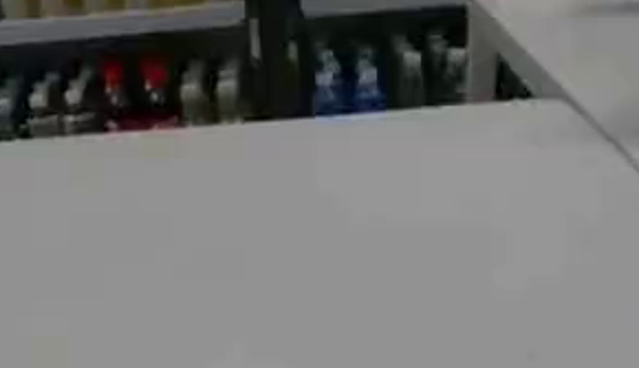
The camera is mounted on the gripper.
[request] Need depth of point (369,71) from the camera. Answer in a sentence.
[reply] From where the picture was taken, point (369,71) is about 138.9 centimeters away.
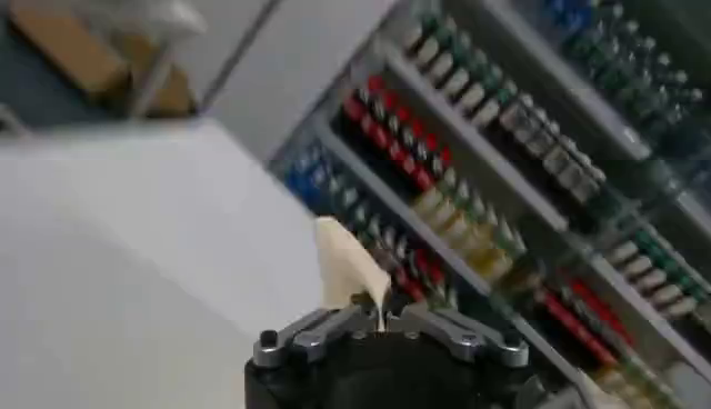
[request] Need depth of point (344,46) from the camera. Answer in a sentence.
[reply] From where the picture was taken, point (344,46) is about 176.8 centimeters away.
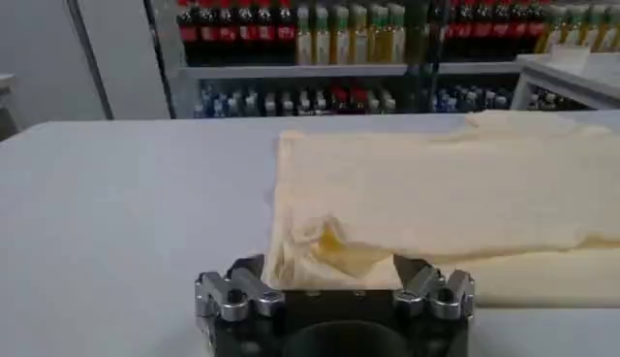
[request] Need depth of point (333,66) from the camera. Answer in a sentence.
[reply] From where the picture was taken, point (333,66) is about 122.1 centimeters away.
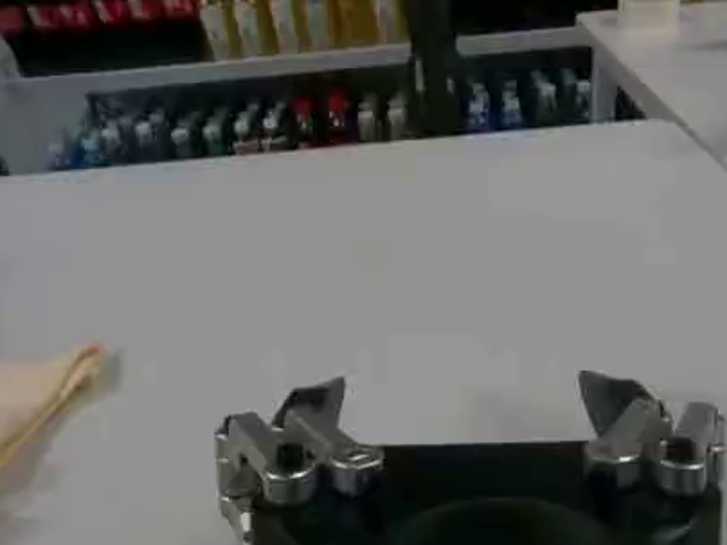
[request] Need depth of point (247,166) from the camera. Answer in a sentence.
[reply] From where the picture was taken, point (247,166) is about 60.4 centimeters away.
